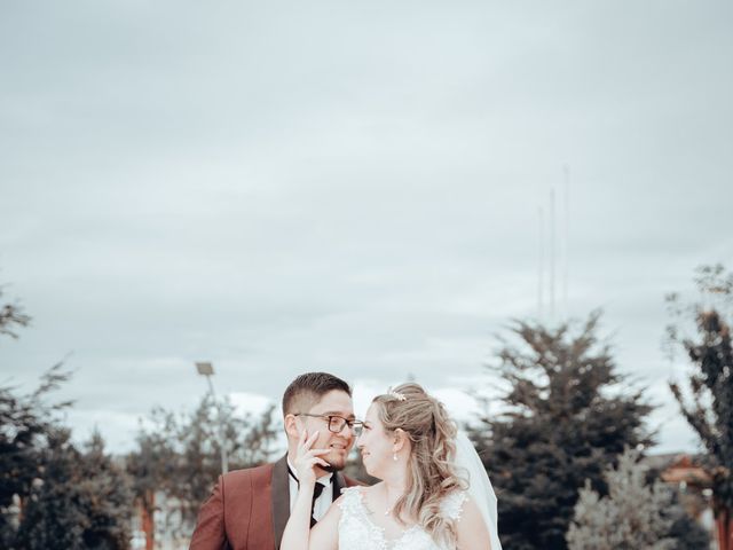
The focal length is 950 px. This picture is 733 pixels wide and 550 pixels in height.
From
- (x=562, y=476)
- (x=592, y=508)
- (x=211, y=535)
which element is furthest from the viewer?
(x=562, y=476)

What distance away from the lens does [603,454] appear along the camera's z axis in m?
24.7

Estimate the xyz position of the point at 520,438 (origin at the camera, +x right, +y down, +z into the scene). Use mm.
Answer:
(4186, 4434, 25688)

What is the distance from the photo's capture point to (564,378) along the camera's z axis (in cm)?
2588

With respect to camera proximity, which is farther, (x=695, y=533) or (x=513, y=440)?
(x=695, y=533)

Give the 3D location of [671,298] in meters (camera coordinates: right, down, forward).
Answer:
(10.34, 0.80, 32.03)

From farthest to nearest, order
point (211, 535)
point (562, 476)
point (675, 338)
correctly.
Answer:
point (675, 338)
point (562, 476)
point (211, 535)

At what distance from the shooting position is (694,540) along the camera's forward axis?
114 feet

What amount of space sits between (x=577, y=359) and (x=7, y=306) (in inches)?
595

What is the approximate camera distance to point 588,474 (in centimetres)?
2453

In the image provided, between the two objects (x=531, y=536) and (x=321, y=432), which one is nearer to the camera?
(x=321, y=432)

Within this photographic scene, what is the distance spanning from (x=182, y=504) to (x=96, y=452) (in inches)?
167

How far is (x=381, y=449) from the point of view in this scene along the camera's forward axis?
15.7ft

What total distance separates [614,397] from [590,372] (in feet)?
3.03

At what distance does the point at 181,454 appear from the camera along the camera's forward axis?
25750mm

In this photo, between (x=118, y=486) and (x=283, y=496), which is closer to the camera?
(x=283, y=496)

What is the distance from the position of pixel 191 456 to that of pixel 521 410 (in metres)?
9.17

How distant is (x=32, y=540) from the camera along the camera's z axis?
63.6 ft

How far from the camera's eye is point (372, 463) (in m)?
4.81

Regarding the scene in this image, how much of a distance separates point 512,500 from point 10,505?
12254 mm

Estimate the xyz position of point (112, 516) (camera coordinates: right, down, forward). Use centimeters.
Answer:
(-549, 522, 2047)

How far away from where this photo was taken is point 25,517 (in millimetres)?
20125

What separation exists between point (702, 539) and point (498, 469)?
603 inches
